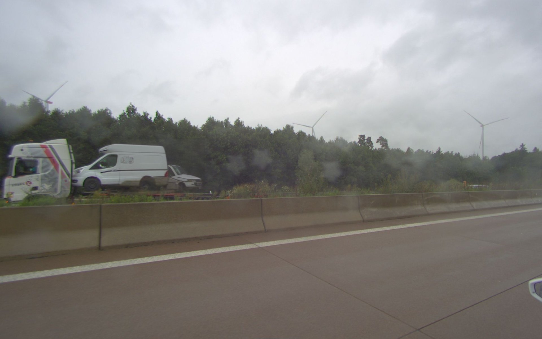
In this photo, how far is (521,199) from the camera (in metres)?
15.5

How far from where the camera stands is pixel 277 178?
61311 millimetres

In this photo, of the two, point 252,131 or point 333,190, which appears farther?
point 252,131

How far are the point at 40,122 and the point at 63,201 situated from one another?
39.3m

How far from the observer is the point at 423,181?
451 inches

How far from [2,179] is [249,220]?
52.3 meters

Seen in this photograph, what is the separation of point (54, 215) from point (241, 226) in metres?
3.62

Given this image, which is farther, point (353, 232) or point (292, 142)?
point (292, 142)

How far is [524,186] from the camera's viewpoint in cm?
1643

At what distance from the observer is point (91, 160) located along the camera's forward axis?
14.9 m

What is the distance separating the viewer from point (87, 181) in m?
14.7

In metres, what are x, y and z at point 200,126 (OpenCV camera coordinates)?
(-14.91, -8.85, 57.01)

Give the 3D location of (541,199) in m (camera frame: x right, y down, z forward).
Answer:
(16.17, 1.64, 16.75)

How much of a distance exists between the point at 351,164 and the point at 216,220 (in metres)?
69.4

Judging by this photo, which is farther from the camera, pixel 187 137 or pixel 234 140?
pixel 234 140

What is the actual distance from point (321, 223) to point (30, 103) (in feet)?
182

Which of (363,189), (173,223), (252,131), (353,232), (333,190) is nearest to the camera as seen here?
(173,223)

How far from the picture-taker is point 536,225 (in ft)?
27.6

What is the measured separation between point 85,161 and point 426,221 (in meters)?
16.1

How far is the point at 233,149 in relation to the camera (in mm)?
56658

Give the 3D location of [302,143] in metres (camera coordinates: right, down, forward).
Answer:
(7.03, -6.44, 67.21)

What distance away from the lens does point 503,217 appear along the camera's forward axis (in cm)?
965

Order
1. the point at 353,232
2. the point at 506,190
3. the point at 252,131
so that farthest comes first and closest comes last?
the point at 252,131
the point at 506,190
the point at 353,232
